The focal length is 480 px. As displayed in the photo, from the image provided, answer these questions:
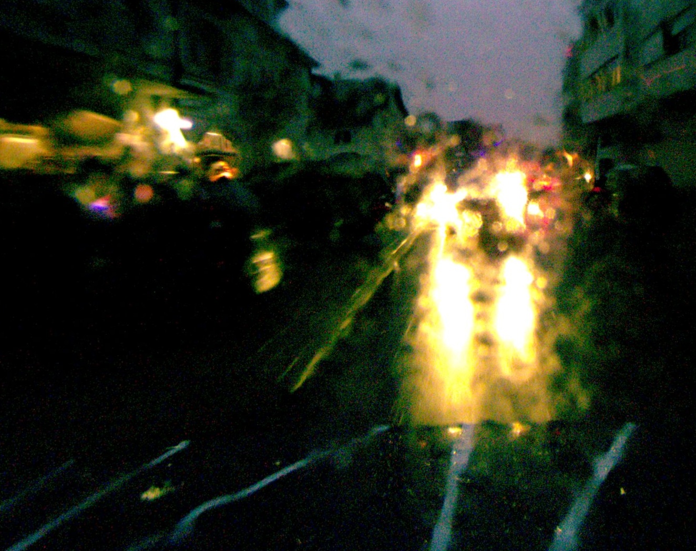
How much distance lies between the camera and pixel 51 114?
10.5 m

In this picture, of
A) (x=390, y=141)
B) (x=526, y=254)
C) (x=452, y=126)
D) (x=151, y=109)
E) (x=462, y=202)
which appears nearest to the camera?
(x=526, y=254)

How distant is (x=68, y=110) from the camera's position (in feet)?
35.7

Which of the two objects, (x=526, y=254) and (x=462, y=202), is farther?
(x=462, y=202)

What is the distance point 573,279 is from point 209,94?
1316 cm

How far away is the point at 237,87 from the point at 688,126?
1596 centimetres

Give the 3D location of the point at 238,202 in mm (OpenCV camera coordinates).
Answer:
(-1163, -823, 5743)

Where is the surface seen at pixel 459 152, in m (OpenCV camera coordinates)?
(14.56, -15.89, 60.83)

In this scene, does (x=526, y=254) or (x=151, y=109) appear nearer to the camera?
(x=526, y=254)

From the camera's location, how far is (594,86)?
22.0 meters

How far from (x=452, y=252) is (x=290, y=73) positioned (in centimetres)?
1636

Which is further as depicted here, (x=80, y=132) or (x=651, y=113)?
(x=651, y=113)

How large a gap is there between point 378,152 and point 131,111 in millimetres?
28223

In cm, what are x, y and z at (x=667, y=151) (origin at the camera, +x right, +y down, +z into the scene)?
(1199, -440, 1548)

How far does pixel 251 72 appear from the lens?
18.3 meters

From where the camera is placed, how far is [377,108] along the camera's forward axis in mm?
38794

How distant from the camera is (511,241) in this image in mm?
10983

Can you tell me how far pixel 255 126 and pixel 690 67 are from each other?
1510 centimetres

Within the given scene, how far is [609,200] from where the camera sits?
12.5 meters

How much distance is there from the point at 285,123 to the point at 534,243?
13.1 meters

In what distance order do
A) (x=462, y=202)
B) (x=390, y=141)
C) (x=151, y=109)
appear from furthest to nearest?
(x=390, y=141)
(x=151, y=109)
(x=462, y=202)

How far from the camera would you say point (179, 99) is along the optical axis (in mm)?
13087

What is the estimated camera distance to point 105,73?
32.2 ft
